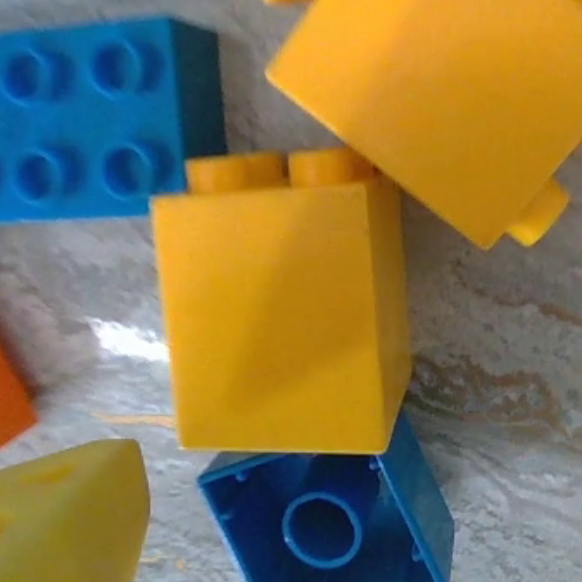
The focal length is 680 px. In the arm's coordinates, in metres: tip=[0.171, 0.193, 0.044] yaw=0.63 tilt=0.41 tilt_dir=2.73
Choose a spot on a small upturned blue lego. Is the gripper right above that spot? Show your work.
Small upturned blue lego: at (330, 529)
Going straight down, the gripper lands at: (374, 464)
Offset right in the picture: about -0.012 m
Offset up in the picture: about -0.021 m
Picture right, in the arm's axes = (cos(yaw), sin(yaw)) = (cos(0.63), sin(0.63)) = (0.808, 0.589)
Picture up, in the arm's axes = (-sin(yaw), cos(yaw)) = (-0.589, 0.808)
Move = offset right * picture right + offset up * picture up = -0.012 * (0.808, 0.589) + (-0.021) * (-0.589, 0.808) = (0.003, -0.024) m
New position = tip + move = (0.171, 0.193) + (0.003, -0.024) = (0.174, 0.169) m
Length of the move = sqrt(0.003^2 + (-0.024)^2) = 0.024 m
Lined up (within 0.02 m)? 0.024 >= 0.02, so no
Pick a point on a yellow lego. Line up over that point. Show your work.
Yellow lego: at (280, 318)
Going straight down, the gripper lands at: (374, 464)
Offset right in the picture: about -0.012 m
Offset up in the picture: about 0.021 m
Picture right, in the arm's axes = (cos(yaw), sin(yaw)) = (cos(0.63), sin(0.63)) = (0.808, 0.589)
Picture up, in the arm's axes = (-sin(yaw), cos(yaw)) = (-0.589, 0.808)
Move = offset right * picture right + offset up * picture up = -0.012 * (0.808, 0.589) + 0.021 * (-0.589, 0.808) = (-0.022, 0.010) m
New position = tip + move = (0.171, 0.193) + (-0.022, 0.010) = (0.149, 0.203) m
Length of the move = sqrt((-0.022)^2 + 0.010^2) = 0.024 m
Already lined up (within 0.02 m)? 0.024 >= 0.02, so no
